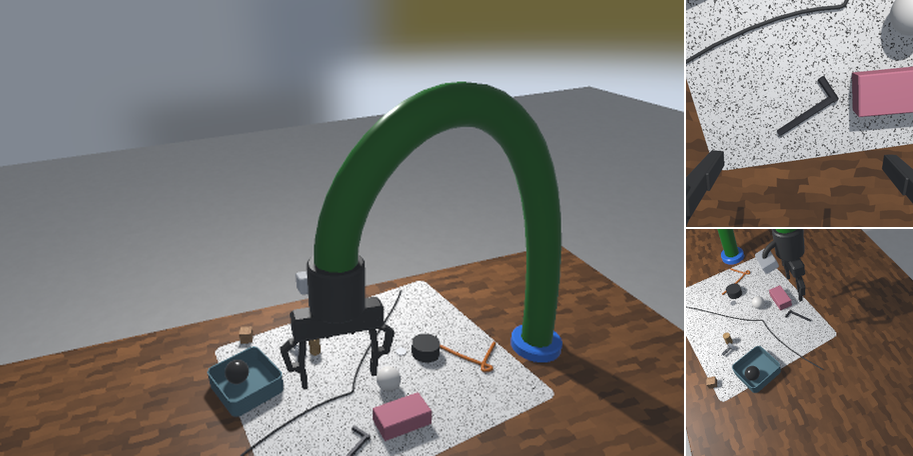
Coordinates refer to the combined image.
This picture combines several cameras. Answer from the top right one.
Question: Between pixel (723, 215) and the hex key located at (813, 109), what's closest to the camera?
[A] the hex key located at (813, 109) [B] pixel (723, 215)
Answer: [A] the hex key located at (813, 109)

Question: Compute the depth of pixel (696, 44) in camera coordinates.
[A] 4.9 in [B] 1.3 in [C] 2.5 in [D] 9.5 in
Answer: [D] 9.5 in

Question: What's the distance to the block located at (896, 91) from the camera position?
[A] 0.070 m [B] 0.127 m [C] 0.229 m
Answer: [C] 0.229 m

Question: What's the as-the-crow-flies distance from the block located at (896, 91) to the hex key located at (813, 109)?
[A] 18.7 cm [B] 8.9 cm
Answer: [B] 8.9 cm

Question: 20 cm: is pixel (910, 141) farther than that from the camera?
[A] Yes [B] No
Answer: [A] Yes

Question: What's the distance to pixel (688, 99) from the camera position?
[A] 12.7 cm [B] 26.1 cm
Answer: [B] 26.1 cm

